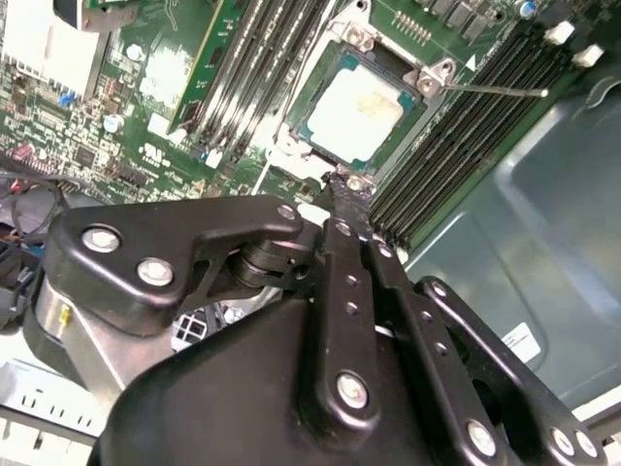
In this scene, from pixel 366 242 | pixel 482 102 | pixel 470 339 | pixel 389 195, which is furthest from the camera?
pixel 389 195

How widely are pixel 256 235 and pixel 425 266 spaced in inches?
7.03

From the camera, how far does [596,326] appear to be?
0.139 m

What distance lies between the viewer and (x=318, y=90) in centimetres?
21.3

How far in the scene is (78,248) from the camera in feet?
0.214

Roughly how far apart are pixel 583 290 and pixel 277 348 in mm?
138

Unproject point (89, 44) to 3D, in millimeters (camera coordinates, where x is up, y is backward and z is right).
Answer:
(98, -200, -115)

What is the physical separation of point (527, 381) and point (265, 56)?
7.36 inches

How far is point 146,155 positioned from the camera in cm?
24.3

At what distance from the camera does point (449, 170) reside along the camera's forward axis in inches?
9.21

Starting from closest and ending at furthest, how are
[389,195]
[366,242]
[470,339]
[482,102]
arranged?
[470,339] < [366,242] < [482,102] < [389,195]

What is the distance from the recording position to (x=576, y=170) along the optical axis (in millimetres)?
183

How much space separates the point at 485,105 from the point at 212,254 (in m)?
0.186

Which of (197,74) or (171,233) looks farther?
(197,74)

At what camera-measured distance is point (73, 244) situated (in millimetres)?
66

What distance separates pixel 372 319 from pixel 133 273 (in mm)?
48

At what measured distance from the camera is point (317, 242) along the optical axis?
4.64 inches

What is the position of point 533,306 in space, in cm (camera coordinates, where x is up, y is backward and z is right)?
(-3.3, -16.7, 9.8)

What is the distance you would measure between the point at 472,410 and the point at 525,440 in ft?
0.082

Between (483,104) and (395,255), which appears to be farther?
(483,104)

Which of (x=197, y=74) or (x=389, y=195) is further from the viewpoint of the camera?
(x=389, y=195)

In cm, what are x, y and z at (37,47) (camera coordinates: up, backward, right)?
(9.8, -20.2, -14.4)

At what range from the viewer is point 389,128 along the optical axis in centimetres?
21.7
